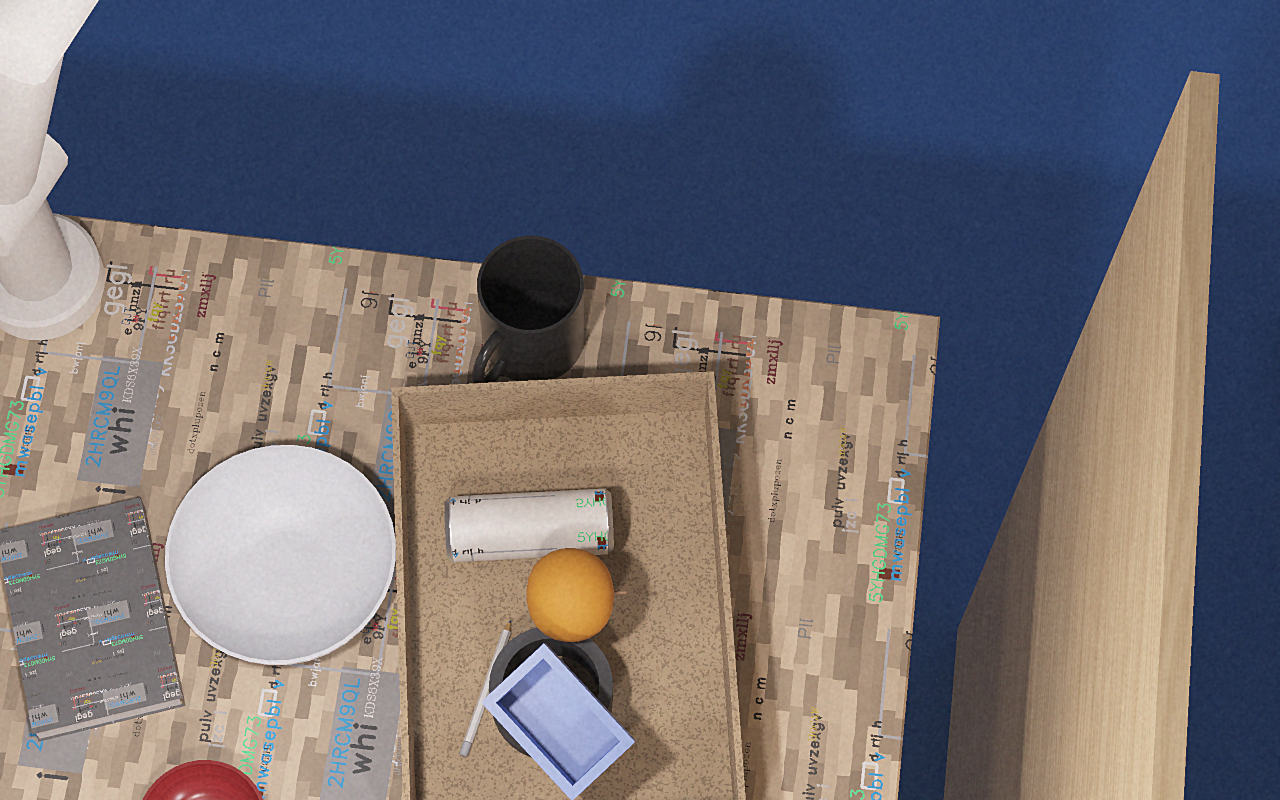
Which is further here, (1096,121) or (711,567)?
(1096,121)

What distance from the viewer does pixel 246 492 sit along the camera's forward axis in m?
2.227

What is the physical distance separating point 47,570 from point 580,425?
1.466 ft

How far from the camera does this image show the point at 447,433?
2.269 meters

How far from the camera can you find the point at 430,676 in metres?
2.193

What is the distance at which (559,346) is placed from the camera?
7.321ft

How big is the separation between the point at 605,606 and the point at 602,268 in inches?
49.11

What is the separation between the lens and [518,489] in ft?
7.388

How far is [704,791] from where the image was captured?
2.162 m

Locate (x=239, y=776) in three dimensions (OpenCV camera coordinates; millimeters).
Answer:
(-312, 293, 2137)

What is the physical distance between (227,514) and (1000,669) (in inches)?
32.61

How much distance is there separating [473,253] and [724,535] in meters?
1.226

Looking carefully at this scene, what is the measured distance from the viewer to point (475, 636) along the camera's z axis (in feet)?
7.237

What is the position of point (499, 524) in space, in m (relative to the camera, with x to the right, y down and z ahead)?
(-0.112, 0.099, 2.185)

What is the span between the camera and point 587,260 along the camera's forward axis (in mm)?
3324

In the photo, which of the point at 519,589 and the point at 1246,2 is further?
the point at 1246,2

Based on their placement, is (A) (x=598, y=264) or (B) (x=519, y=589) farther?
(A) (x=598, y=264)
